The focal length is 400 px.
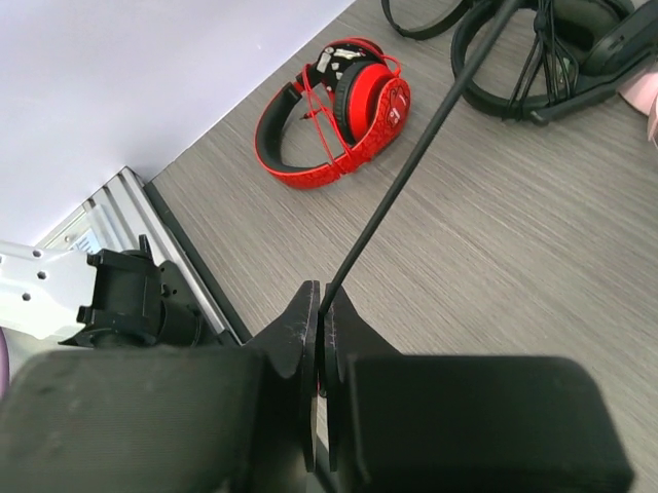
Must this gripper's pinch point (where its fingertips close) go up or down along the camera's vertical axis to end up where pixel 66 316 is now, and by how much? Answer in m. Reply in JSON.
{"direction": "down", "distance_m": 0.035}

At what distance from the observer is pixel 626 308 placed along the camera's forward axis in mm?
321

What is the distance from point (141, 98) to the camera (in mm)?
566

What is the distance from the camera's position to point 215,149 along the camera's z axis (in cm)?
56.9

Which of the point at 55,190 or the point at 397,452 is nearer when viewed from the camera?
the point at 397,452

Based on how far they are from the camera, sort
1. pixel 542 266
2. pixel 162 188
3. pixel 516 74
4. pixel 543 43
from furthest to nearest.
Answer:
pixel 162 188 → pixel 516 74 → pixel 543 43 → pixel 542 266

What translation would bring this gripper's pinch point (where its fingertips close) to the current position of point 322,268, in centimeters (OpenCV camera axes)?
(-0.6, 0.6, 28.3)

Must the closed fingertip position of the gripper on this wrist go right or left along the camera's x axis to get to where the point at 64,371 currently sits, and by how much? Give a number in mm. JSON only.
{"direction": "left", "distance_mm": 20}

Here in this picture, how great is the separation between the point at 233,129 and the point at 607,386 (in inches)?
20.41

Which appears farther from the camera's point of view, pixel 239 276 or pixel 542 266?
pixel 239 276

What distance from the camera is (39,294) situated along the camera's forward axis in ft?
0.937

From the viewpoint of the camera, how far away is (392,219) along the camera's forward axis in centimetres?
42.7

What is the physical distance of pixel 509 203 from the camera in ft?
1.280

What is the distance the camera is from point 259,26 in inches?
23.50

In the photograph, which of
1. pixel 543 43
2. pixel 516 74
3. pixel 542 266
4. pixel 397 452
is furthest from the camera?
pixel 516 74

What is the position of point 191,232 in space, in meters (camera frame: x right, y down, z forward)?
(-0.179, -0.017, 0.519)

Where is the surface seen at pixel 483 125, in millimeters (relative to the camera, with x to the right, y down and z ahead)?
(166, -131, 435)

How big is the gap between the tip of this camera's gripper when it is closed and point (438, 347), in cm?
24.3

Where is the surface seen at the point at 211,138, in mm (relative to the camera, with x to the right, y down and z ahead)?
(-173, -157, 582)

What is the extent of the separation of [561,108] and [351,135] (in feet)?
0.667

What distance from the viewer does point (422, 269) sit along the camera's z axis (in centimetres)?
39.4

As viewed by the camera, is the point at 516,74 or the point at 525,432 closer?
the point at 525,432

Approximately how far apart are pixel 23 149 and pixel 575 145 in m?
0.657

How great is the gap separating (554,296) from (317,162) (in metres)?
0.294

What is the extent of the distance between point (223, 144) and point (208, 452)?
0.577 metres

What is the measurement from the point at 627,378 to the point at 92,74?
657mm

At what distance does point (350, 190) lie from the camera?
46.1 cm
